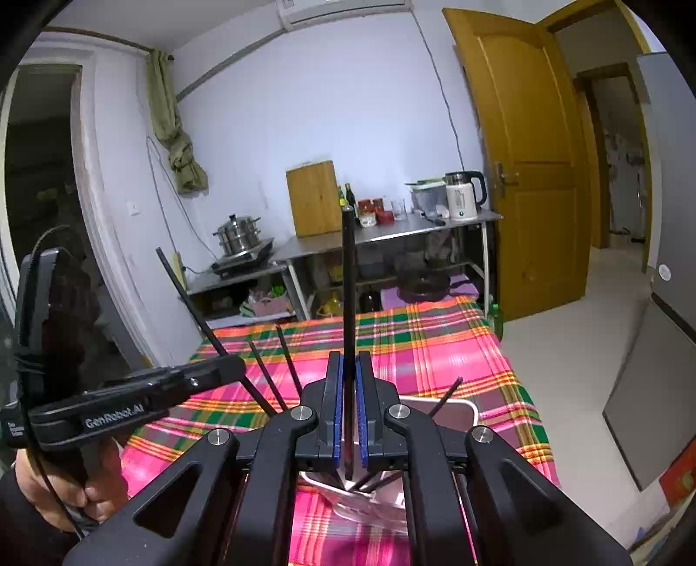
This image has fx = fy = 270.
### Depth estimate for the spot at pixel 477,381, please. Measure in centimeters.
37.3 cm

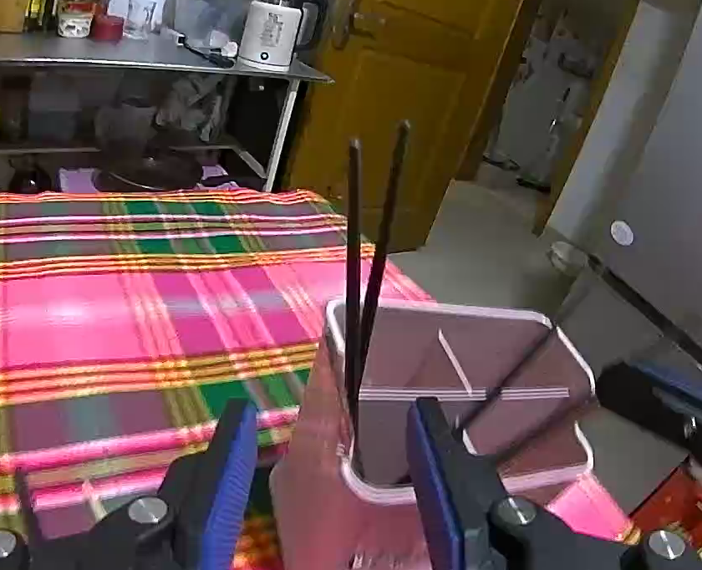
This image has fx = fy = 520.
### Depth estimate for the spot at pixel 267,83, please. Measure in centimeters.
156.3 cm

